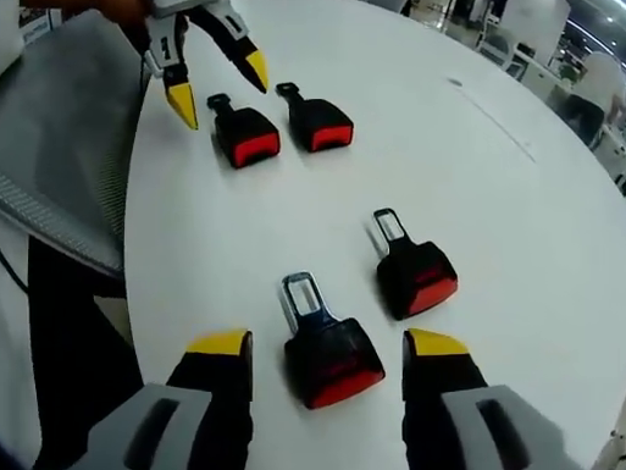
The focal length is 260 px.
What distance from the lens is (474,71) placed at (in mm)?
566

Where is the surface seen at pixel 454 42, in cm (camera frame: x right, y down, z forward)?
(60.7, -81.9, 75.1)

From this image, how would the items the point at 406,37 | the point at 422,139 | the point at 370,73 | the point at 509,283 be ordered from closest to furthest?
the point at 509,283 < the point at 422,139 < the point at 370,73 < the point at 406,37

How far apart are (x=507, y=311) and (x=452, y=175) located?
6.84 inches

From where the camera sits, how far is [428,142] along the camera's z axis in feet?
1.018

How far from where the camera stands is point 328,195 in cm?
23.2

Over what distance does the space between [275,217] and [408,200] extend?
0.130 metres

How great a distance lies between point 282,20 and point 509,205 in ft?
2.543

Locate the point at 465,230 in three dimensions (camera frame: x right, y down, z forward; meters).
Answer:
(0.154, -0.004, 0.230)

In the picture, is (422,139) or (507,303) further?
(422,139)

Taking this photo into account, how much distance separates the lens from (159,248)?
181mm

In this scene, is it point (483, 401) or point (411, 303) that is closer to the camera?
point (483, 401)

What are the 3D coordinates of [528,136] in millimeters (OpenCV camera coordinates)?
(497, -221, 406)

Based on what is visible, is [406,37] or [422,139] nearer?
[422,139]

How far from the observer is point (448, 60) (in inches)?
22.10

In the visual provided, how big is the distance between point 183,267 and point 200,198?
0.069m

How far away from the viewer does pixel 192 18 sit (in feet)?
0.581

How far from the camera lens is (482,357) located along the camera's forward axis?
160 millimetres

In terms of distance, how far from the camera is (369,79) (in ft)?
1.271

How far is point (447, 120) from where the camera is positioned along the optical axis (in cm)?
36.2

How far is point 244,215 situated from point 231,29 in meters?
0.183

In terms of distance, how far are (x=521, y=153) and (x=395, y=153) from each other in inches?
13.02

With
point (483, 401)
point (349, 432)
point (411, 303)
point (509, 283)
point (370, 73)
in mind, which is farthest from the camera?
point (370, 73)
